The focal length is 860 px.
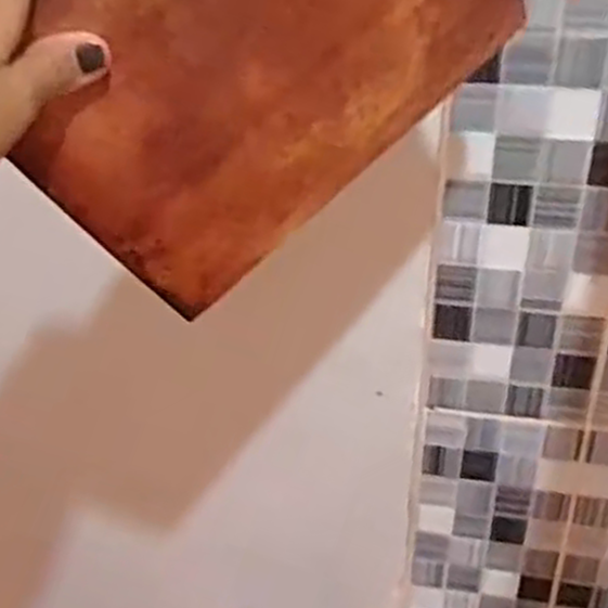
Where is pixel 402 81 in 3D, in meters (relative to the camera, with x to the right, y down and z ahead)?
(0.043, -0.095, 0.386)

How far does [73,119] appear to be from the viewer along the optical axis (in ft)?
1.180

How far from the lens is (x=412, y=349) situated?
0.542m

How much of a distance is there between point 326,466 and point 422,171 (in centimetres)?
22.0

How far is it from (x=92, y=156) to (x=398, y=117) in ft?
0.439

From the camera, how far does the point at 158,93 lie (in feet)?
1.180

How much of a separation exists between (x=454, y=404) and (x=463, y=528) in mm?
99

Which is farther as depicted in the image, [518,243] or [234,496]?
[234,496]

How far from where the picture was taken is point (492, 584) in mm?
592

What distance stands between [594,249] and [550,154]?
0.195 feet

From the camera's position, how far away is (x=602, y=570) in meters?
0.569

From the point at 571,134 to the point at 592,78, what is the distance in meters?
0.029

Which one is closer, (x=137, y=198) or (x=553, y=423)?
(x=137, y=198)

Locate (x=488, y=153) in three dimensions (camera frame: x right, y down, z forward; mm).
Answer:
(98, -79, 472)

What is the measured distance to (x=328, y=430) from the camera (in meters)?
0.584

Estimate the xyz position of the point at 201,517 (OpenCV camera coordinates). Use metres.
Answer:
(-0.077, 0.160, 0.632)

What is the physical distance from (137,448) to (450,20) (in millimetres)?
371

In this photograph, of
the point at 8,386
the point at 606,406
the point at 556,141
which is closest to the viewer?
the point at 556,141

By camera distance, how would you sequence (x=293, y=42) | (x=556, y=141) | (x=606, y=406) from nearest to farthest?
(x=293, y=42), (x=556, y=141), (x=606, y=406)

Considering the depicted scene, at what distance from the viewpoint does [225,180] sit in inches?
15.08

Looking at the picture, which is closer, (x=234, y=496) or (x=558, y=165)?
(x=558, y=165)

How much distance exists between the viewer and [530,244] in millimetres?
487

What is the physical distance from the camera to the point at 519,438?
540mm
